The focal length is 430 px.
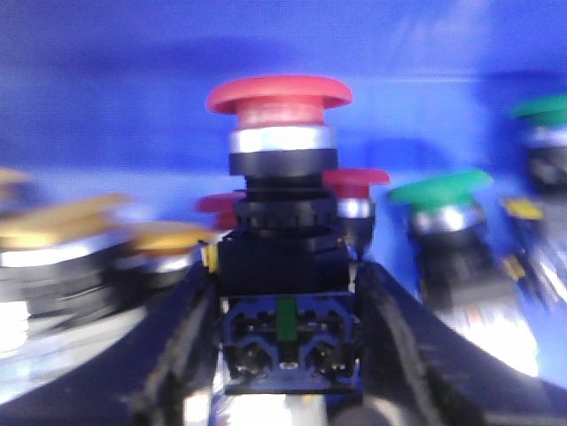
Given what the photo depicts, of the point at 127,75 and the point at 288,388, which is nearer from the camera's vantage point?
the point at 288,388

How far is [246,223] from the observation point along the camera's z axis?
11.2 cm

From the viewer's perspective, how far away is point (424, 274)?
0.185m

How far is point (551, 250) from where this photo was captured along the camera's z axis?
0.580 ft

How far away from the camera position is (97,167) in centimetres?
22.2

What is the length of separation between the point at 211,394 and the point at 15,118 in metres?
0.188

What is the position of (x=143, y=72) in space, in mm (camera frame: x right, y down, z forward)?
(-63, -54, 195)

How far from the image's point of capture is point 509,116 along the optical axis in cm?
20.1

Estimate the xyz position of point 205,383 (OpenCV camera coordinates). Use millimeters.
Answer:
(-18, 44, 100)

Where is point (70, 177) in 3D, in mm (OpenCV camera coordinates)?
(-109, -8, 222)

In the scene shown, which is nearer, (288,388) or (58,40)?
(288,388)

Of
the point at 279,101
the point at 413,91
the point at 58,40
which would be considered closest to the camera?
the point at 279,101

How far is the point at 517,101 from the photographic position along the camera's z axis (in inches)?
7.95

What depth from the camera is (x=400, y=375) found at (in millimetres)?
82

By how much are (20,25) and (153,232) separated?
9.1cm

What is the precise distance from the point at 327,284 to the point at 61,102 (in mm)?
180

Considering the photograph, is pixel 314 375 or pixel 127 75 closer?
pixel 314 375

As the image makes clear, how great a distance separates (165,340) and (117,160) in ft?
0.544

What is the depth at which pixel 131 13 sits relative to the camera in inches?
5.58

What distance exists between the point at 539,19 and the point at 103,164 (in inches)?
7.81

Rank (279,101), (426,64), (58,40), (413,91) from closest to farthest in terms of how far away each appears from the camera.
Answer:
(279,101)
(58,40)
(426,64)
(413,91)

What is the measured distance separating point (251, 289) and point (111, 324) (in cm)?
9.4

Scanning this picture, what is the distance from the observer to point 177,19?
0.145m
